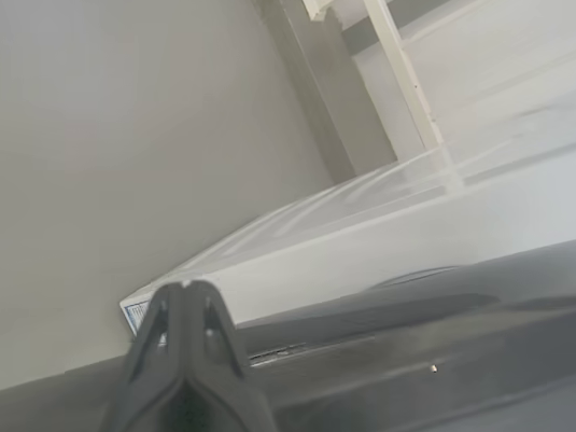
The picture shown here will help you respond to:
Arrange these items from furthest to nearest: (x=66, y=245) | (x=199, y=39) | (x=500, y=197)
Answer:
(x=199, y=39), (x=66, y=245), (x=500, y=197)

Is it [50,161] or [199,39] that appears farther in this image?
[199,39]

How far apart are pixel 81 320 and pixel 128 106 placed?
362mm

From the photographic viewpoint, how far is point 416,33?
1139mm

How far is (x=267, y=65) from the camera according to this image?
1145 millimetres

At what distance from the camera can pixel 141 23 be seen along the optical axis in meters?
0.905

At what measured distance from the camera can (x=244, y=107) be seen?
104.0cm

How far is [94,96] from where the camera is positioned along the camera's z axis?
789 mm

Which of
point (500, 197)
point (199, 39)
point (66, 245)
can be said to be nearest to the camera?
point (500, 197)

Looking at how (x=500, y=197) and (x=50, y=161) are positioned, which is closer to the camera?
(x=500, y=197)

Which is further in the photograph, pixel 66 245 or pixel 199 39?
pixel 199 39

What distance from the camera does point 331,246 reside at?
0.529 meters

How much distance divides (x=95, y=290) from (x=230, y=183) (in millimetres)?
349

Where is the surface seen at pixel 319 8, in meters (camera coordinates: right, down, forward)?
(0.066, -0.432, 1.098)

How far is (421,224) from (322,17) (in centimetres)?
78.1

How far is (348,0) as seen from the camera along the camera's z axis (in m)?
1.116

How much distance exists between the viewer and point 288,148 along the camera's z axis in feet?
3.632

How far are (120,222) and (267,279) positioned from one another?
0.299 metres

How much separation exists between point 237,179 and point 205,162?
0.257ft

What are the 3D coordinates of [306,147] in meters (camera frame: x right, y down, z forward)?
(0.040, -0.149, 1.158)

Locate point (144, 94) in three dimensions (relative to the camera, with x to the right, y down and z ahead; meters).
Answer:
(-0.243, -0.208, 0.870)

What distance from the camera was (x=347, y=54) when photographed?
3.935 ft

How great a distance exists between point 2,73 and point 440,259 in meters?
0.616
